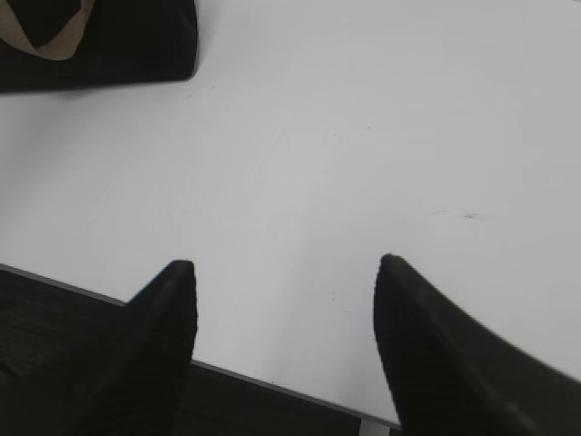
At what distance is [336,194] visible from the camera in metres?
0.381

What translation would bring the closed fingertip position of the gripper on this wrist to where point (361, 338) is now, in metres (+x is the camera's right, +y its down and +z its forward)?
(0.050, 0.072, 0.196)

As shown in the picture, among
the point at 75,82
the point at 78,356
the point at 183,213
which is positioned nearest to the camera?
the point at 78,356

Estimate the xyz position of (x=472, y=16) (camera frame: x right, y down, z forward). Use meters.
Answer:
(0.204, -0.209, 0.508)

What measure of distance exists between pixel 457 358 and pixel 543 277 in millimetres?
317

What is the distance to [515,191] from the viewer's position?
0.385 meters

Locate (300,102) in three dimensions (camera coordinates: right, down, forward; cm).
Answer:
(0.7, -9.7, 43.7)

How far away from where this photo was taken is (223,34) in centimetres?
48.7

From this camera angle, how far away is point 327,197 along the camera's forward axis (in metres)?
0.379

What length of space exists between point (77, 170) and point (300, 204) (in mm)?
197

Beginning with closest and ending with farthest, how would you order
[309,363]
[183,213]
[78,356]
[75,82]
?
1. [78,356]
2. [309,363]
3. [183,213]
4. [75,82]

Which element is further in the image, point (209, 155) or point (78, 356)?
point (209, 155)

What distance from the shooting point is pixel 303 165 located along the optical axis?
39.6 cm

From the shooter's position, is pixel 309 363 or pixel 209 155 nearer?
pixel 309 363

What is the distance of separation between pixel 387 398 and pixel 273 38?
369 millimetres

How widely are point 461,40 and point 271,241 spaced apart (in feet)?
1.035

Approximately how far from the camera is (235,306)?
0.328m

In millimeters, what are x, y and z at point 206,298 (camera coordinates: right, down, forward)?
(-64, 72, 331)

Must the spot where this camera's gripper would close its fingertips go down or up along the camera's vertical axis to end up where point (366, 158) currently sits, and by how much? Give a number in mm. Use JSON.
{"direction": "up", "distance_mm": 64}

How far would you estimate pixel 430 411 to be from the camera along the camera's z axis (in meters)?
0.084

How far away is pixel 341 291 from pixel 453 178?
0.482 feet

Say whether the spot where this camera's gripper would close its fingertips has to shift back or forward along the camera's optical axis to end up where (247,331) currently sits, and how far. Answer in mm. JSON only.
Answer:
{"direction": "forward", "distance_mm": 198}

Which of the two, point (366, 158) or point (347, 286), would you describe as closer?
point (347, 286)

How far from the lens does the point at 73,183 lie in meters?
0.383

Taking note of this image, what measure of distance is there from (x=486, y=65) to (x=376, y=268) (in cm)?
26.5

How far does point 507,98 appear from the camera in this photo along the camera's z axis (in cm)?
44.2

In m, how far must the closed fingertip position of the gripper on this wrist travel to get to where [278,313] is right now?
0.213
